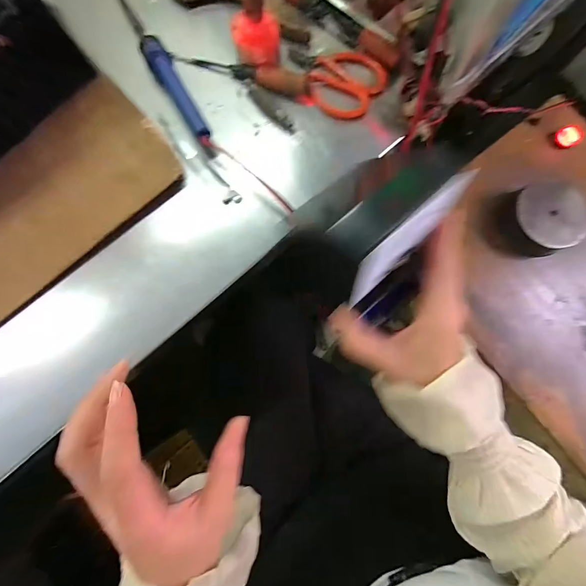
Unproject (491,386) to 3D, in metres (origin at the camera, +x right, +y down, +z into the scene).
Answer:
(0.182, 0.085, 0.283)

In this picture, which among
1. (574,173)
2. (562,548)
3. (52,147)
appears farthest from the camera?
(574,173)

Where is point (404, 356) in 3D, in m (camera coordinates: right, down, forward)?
(0.090, 0.050, 0.250)

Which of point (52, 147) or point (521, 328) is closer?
point (52, 147)

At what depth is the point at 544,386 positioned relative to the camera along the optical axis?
0.39 metres

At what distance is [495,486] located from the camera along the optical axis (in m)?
0.27

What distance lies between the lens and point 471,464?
276 millimetres

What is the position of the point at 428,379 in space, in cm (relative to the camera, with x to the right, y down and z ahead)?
(11.0, 6.9, 25.2)

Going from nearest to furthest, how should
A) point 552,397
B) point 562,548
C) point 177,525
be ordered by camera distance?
1. point 177,525
2. point 562,548
3. point 552,397

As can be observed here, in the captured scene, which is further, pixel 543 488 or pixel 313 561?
pixel 313 561

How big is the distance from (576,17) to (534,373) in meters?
1.07

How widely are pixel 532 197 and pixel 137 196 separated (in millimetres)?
454

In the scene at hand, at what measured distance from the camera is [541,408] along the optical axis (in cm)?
38.4

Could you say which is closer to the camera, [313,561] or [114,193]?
[114,193]

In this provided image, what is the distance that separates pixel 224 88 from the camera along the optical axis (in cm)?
32.8

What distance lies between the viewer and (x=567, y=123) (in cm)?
42.7

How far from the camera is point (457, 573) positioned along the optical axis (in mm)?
310

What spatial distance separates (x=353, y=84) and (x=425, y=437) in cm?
35.8

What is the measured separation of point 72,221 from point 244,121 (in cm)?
19.4

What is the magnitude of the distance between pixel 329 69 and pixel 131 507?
0.41 metres

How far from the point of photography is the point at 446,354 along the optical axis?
9.99 inches

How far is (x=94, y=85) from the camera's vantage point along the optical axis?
0.33 metres

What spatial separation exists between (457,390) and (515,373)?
0.612ft
